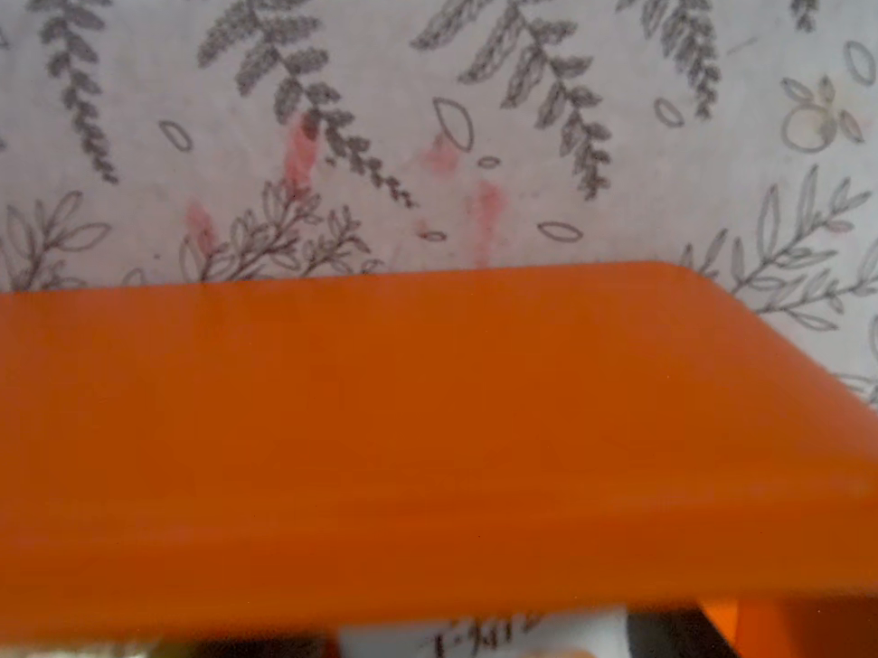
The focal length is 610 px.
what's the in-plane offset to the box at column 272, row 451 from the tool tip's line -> 1.8 cm left, 5.1 cm up.
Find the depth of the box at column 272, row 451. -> About 5.2 cm.
